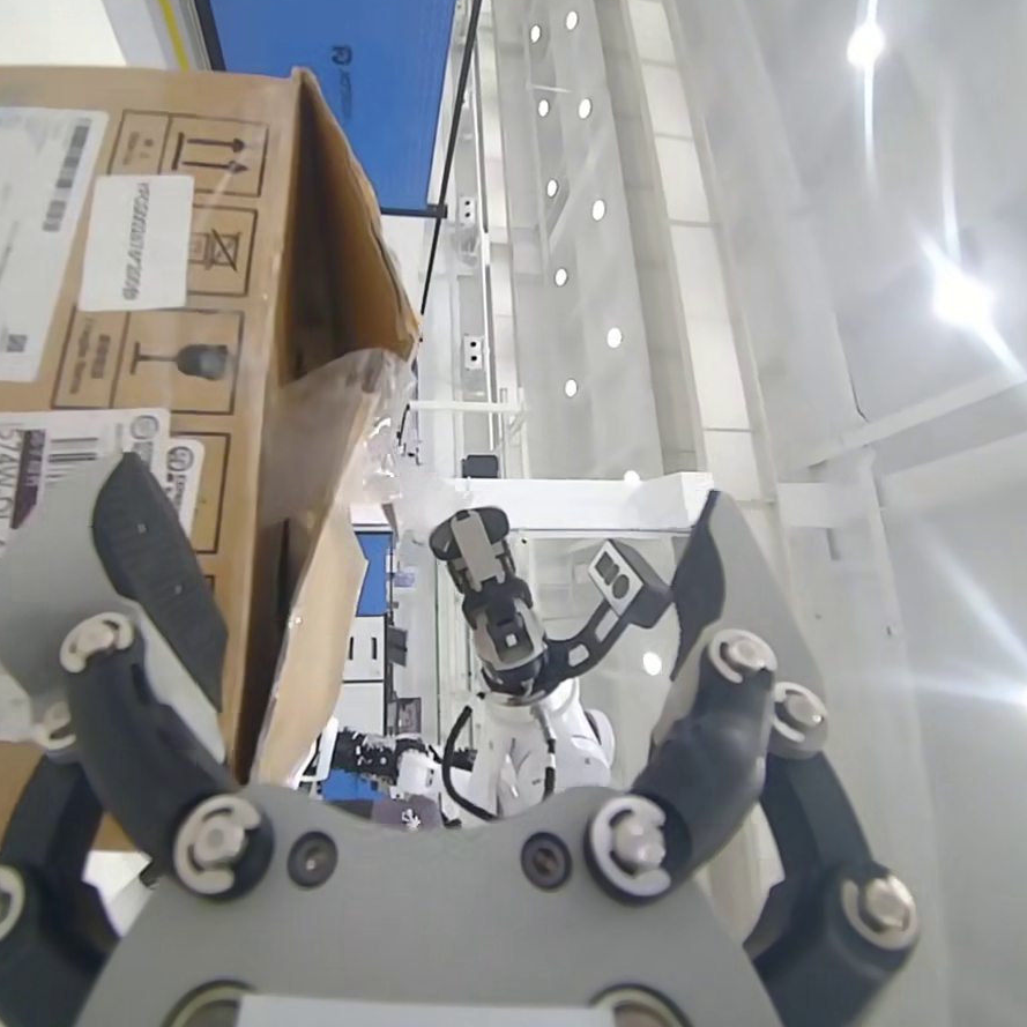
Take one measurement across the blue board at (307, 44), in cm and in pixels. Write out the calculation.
True span ≈ 91.6 cm
Edges: (218, 33), (445, 63)
Span in the image = sqrt((445 - 218)^2 + (63 - 33)^2) = 229 px
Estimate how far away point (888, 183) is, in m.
3.88
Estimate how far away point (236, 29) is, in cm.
211.0
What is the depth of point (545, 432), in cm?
691.8
